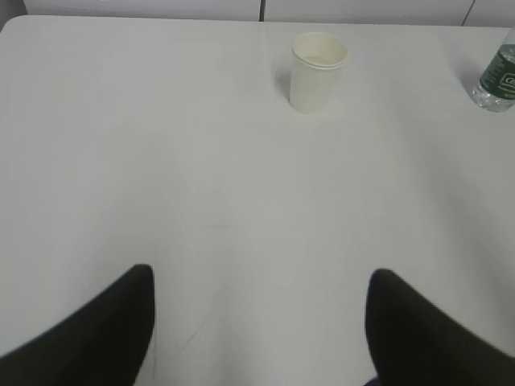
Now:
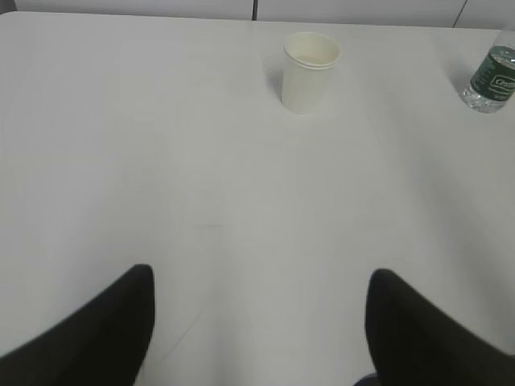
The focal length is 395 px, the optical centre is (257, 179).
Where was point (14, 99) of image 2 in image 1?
[25, 101]
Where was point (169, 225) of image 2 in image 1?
[177, 226]
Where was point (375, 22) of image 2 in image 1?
[383, 22]
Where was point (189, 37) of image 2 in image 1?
[196, 39]
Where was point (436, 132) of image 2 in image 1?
[445, 132]
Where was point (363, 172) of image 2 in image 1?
[371, 172]
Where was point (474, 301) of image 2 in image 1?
[485, 302]
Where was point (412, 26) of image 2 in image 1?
[420, 26]
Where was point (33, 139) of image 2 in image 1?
[43, 141]
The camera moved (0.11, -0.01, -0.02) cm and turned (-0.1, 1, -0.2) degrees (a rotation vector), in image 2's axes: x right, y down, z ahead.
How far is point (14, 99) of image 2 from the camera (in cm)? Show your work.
Match in image 1: (25, 101)
Lens distortion: small
With the camera's turn undone = (25, 101) rotated by (0.1, -1, 0.2) degrees = (16, 99)
Parallax in x = 16 − 14 = 2 px, too small to triangulate
Depth ≈ 50.3 cm
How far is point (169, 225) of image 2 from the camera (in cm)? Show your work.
Match in image 1: (177, 226)
Lens distortion: small
With the camera's turn undone = (177, 226) rotated by (0.1, -1, 0.2) degrees = (170, 225)
Parallax in x = 170 − 169 = 1 px, too small to triangulate
Depth ≈ 40.7 cm
